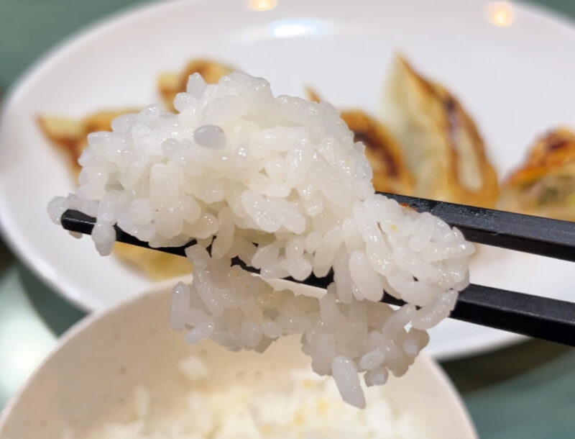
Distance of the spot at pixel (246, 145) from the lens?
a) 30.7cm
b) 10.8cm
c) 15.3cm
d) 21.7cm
c) 15.3cm
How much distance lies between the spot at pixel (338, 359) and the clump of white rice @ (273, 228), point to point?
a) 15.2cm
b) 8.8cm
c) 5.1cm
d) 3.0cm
d) 3.0cm
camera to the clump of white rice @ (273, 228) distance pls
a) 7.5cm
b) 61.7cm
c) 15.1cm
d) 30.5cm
c) 15.1cm
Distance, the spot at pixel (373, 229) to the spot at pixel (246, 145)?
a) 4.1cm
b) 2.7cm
b) 2.7cm
